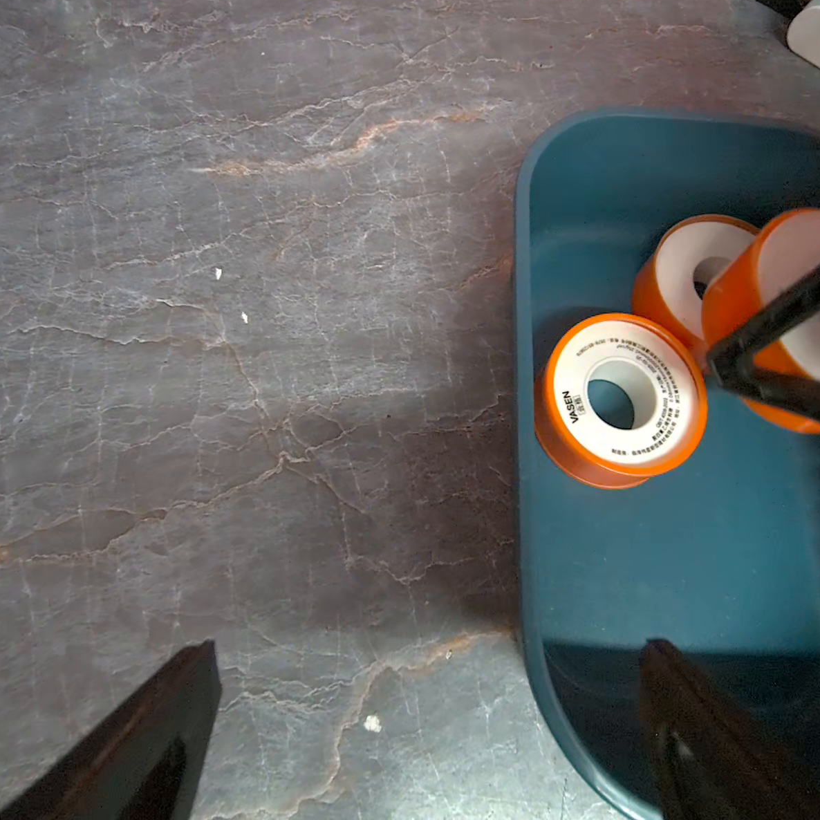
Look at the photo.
Q1. Which side of the fingers is the orange-sided sealing tape roll at (x=620, y=348) on, and how far over?
A) left: 0.09 metres
B) right: 0.09 metres
A1. B

Q2. how far is the orange-sided sealing tape roll at (x=620, y=348) in front of gripper along the direction its pointing
A) 0.13 metres
B) 0.09 metres
A2. A

